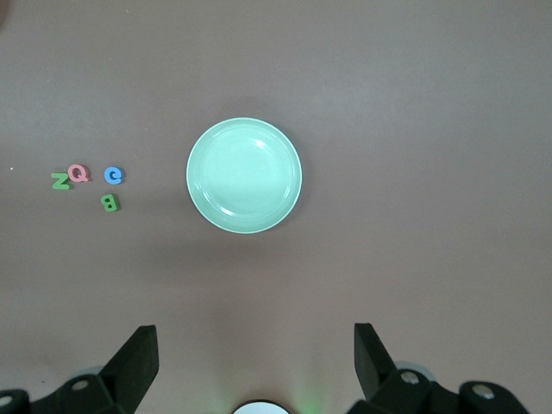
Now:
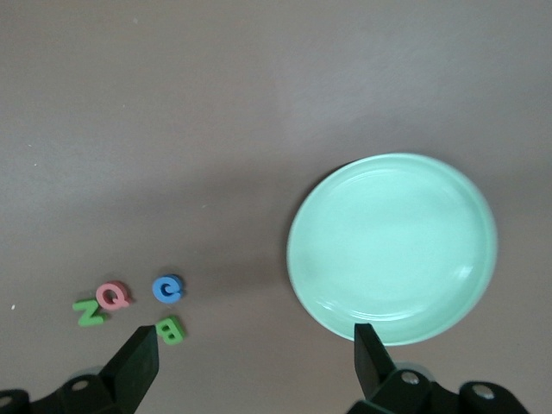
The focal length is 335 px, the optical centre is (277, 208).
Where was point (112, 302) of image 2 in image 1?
[77, 177]
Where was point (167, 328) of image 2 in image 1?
[108, 200]
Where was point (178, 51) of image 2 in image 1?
[148, 35]
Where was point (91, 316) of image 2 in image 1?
[62, 183]
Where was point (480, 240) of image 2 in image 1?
[296, 179]
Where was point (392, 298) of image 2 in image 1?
[245, 207]
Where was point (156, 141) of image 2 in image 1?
[125, 83]
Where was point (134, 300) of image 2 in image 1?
[91, 179]
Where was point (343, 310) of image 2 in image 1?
[215, 208]
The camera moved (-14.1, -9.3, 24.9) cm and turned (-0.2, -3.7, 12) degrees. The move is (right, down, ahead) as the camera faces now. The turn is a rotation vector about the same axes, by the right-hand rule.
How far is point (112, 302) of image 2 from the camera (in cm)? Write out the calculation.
Match in image 1: (77, 177)
Lens distortion: small
Corrected for the turn = (77, 177) rotated by (0.2, 3.7, -12) degrees = (103, 216)
Disparity in y = 216 - 302 = -86 px
Pixels from centre = 216 - 208 = 8 px
Depth = (focal length × move down - pixels from centre × move ahead) / disparity = (335 × (-9.3) - 8 × 24.9) / (-86) = (-3115.5 - 199.2) / (-86) = -3314.7 / (-86) = 38.5 cm
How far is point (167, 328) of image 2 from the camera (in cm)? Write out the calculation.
Match in image 1: (108, 200)
Lens distortion: small
Corrected for the turn = (108, 200) rotated by (0.2, 3.7, -12) degrees = (136, 231)
Disparity in y = 231 - 328 = -97 px
Pixels from centre = 231 - 208 = 23 px
Depth = (focal length × move down - pixels from centre × move ahead) / disparity = (335 × (-9.3) - 23 × 24.9) / (-97) = (-3115.5 - 572.7) / (-97) = -3688.2 / (-97) = 38.0 cm
